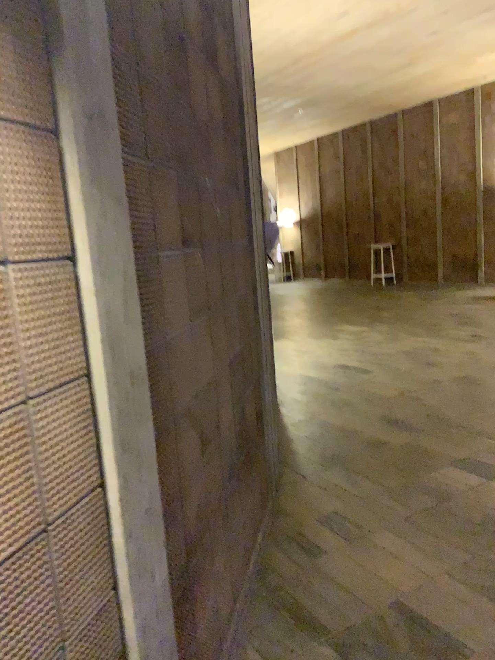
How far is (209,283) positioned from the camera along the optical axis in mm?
2215

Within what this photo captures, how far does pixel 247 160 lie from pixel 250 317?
0.92 metres

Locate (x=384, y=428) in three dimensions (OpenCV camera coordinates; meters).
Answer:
(1.07, 0.81, 4.24)

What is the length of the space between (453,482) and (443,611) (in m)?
1.17

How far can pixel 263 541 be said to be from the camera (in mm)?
2801

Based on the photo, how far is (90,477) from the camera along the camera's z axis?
1186 mm

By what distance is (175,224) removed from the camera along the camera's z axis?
181cm

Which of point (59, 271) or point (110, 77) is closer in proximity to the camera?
point (59, 271)

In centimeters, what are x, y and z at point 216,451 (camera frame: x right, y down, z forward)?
(-12, 52, 220)

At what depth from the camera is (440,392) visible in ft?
16.1

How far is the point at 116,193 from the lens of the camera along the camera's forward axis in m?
1.30

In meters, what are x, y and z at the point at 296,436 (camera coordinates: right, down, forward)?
(0.39, 0.87, 4.22)

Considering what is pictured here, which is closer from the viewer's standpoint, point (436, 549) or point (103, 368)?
point (103, 368)

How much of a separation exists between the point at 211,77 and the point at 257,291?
1201 millimetres

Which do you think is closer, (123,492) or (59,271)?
(59,271)

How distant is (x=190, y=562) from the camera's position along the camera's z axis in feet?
5.94

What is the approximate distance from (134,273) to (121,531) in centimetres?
62

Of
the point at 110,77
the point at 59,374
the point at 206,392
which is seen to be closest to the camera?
the point at 59,374

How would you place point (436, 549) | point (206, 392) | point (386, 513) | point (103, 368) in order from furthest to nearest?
1. point (386, 513)
2. point (436, 549)
3. point (206, 392)
4. point (103, 368)

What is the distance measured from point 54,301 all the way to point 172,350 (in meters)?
0.67

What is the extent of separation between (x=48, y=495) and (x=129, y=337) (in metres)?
0.43

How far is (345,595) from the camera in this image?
7.76ft

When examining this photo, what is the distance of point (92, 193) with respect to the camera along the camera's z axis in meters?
1.20
